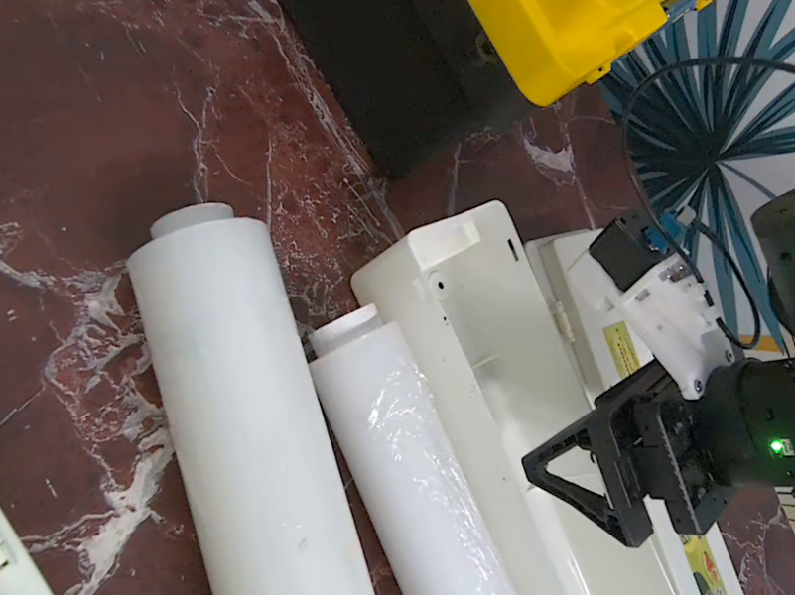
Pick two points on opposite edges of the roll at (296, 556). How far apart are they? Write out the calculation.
True span ≈ 6.5 cm
Opposite edges: (210, 581), (357, 539)
Span in the image = √((357 - 210)² + (581 - 539)²) = 153 px
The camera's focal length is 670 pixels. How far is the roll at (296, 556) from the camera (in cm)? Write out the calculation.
Depth = focal length × true span / span in the image = 670 × 6.5 / 153 = 28.5 cm
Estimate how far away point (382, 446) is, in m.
0.335
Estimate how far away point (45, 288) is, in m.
0.309
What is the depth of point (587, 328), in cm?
48.2
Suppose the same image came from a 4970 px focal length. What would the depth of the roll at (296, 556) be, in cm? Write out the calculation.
Depth = focal length × true span / span in the image = 4970 × 6.5 / 153 = 211.1 cm
